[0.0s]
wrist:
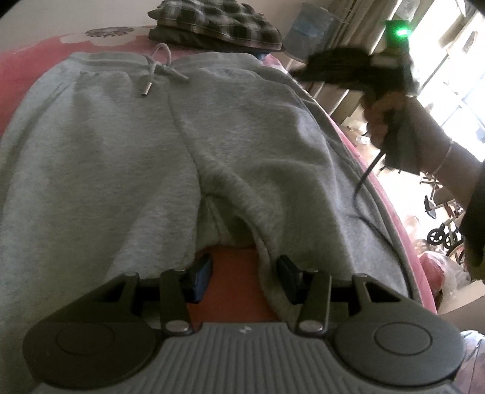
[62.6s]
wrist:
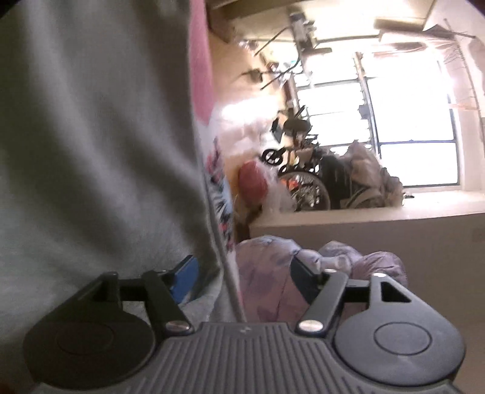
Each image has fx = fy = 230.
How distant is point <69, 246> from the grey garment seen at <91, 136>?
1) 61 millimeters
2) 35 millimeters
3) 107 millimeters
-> 1)
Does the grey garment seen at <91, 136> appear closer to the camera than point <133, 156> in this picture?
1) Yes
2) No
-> 1)
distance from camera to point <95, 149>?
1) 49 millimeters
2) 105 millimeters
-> 2)
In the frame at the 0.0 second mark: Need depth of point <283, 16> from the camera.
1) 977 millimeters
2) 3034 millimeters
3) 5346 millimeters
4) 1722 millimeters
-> 1)
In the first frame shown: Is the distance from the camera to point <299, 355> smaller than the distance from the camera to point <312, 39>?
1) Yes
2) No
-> 1)
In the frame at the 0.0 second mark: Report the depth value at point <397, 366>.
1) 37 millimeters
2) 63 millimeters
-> 1)
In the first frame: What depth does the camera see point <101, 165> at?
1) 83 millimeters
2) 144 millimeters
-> 2)
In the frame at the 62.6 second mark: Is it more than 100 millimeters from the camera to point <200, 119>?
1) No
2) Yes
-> 2)
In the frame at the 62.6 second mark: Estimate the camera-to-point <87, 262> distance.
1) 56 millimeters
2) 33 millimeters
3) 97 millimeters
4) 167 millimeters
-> 3)
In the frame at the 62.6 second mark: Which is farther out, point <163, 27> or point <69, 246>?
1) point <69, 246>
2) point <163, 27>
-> 2)
